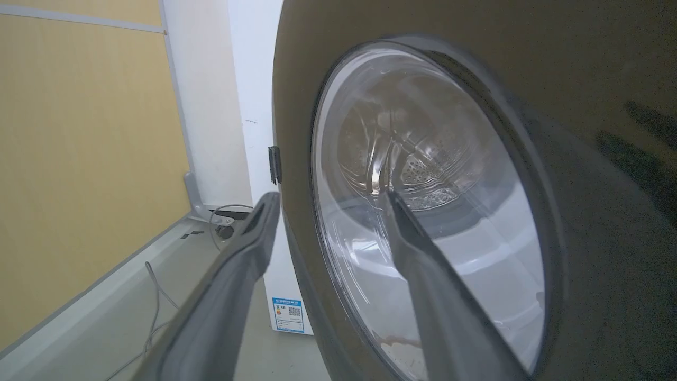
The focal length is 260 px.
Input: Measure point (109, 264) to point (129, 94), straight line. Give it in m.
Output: 0.530 m
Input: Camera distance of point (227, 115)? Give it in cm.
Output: 98.3 cm
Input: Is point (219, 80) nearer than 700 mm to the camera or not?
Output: no
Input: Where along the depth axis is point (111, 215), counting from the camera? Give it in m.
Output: 0.765 m
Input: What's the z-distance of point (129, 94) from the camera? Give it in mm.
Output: 777 mm
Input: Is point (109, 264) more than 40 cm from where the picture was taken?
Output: yes
